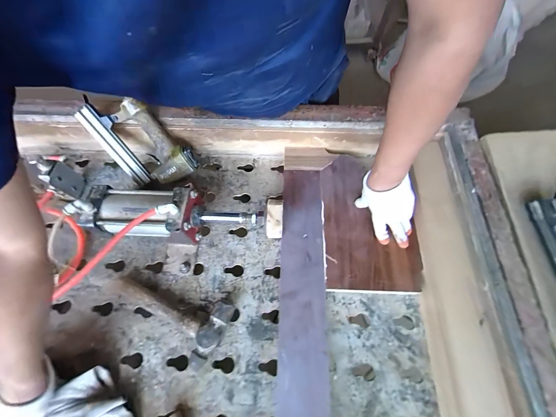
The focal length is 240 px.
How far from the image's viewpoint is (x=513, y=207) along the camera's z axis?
1.486 ft

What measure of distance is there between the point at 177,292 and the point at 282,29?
1.641 ft

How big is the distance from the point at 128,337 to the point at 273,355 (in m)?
0.29

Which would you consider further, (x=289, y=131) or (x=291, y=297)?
(x=289, y=131)

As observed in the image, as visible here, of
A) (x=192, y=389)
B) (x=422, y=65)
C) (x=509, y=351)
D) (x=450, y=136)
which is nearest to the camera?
(x=422, y=65)

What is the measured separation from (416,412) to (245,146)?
63.5cm

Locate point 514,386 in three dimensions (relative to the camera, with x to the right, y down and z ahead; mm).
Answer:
(357, 269, 366)

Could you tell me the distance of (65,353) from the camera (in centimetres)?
46.2

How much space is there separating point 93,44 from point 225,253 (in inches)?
16.75

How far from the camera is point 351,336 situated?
1.577 feet

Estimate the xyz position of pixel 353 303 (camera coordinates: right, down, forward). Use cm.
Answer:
(15.6, 19.7, 50.3)

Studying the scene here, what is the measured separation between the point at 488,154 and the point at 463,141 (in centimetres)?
5.4

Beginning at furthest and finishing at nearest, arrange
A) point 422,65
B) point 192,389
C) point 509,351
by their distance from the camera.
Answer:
point 192,389 > point 509,351 > point 422,65

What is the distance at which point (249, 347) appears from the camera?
1.551ft

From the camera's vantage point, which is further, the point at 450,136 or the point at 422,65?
the point at 450,136

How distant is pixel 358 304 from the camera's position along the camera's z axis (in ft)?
1.65

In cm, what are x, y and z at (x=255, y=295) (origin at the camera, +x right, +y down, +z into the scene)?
(-4.7, 18.3, 51.2)

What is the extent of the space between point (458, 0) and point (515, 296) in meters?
0.43

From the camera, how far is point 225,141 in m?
0.60

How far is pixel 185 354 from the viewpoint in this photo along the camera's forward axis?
1.525ft

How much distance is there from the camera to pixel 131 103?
50.2 centimetres

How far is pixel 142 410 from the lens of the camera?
0.43 m
